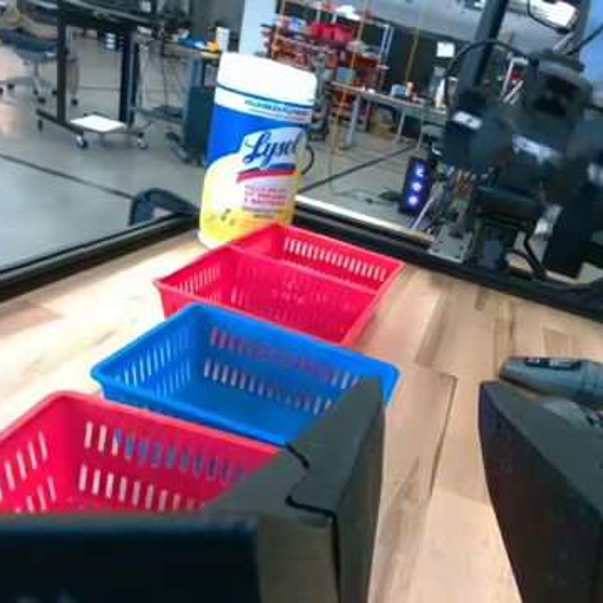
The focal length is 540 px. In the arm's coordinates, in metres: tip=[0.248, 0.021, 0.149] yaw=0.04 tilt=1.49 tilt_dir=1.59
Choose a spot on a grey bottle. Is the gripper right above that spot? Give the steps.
Grey bottle: pixel (566, 381)
Spot straight below the gripper: below the image
Offset right in the image ≈ 0.206 m
Offset up in the image ≈ 0.338 m
Image right, in the arm's axes = (cos(yaw), sin(yaw)) = (cos(0.04), sin(0.04)) = (0.999, 0.040)
Image up, in the arm's axes = (-sin(yaw), cos(yaw)) = (-0.040, 0.999)
Move = offset right × image right + offset up × image up = 0.206 × (0.999, 0.040) + 0.338 × (-0.040, 0.999) = (0.192, 0.346) m
Goal = tip + move = (0.248, 0.021) + (0.192, 0.346) = (0.440, 0.367) m
Distance to move = √(0.192² + 0.346²) = 0.396 m
Lined up (within 0.02 m)? 0.396 ≥ 0.02, so no
